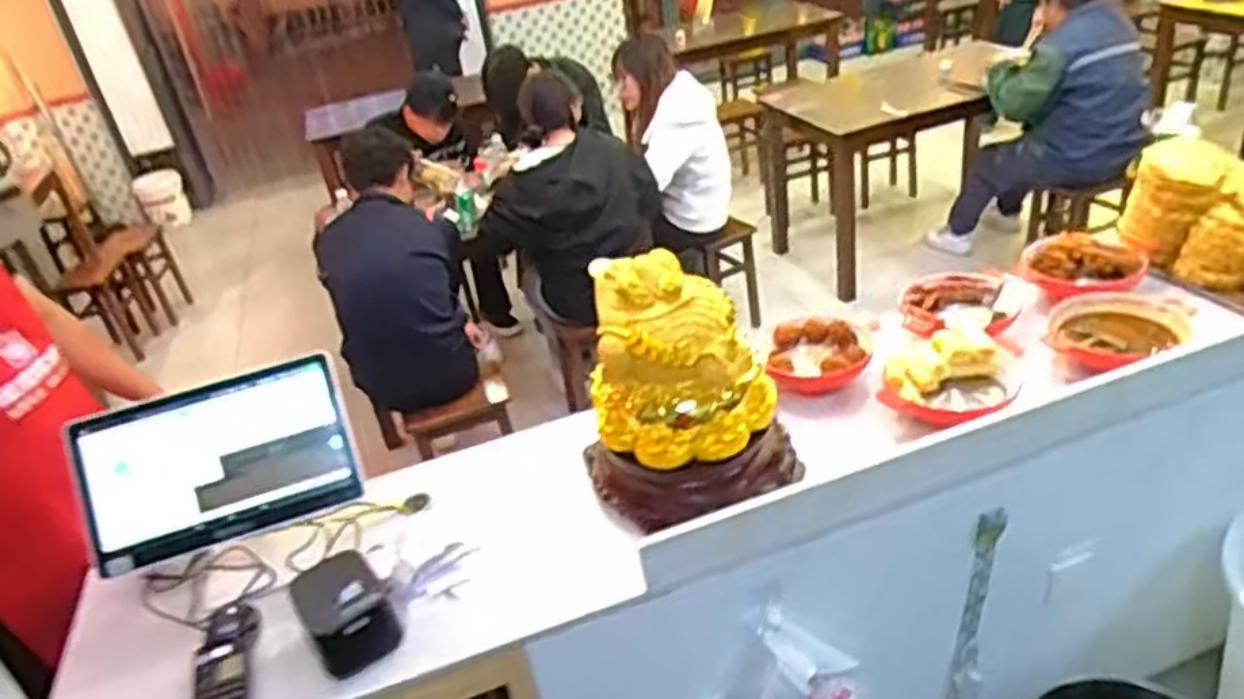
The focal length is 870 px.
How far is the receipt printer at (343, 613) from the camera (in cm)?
121.0
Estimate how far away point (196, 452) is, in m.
1.25
